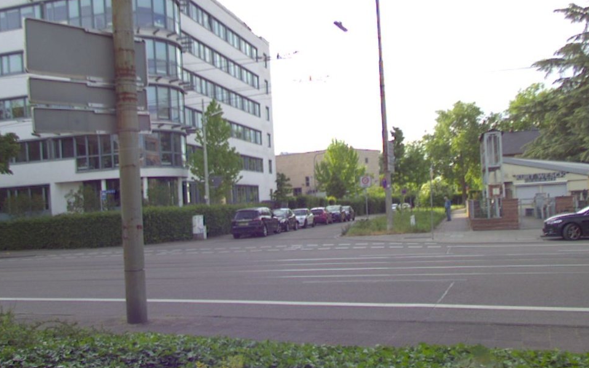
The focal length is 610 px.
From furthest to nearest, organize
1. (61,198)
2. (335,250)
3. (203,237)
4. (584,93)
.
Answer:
1. (584,93)
2. (61,198)
3. (203,237)
4. (335,250)

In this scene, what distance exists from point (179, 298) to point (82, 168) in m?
34.7

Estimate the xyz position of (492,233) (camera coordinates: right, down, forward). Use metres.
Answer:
(8.85, 2.20, 28.16)

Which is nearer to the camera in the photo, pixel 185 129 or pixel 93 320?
pixel 93 320

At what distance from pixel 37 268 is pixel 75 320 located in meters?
13.6

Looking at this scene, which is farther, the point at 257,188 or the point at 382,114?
the point at 257,188

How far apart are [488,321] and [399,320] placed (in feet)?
4.15

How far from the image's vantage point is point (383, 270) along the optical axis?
15578 millimetres

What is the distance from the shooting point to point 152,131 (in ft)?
32.6

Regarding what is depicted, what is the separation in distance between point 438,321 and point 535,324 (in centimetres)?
132

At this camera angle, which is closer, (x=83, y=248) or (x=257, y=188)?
(x=83, y=248)

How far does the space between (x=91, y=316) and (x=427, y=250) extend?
13.7m

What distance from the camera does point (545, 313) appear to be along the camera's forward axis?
9.38 meters

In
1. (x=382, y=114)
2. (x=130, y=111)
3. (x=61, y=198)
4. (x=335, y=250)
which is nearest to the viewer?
(x=130, y=111)

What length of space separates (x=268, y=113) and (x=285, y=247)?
48999mm

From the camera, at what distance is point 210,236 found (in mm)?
35566

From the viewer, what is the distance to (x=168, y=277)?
16551 millimetres

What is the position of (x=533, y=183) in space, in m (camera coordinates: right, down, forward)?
(16.33, 0.02, 43.25)

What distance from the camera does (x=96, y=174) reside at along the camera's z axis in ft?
134

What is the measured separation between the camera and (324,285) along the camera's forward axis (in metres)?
13.2

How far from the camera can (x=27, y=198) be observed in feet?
132

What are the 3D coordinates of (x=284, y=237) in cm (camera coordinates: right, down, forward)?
(-57, 292, 3433)

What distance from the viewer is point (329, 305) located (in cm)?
1085
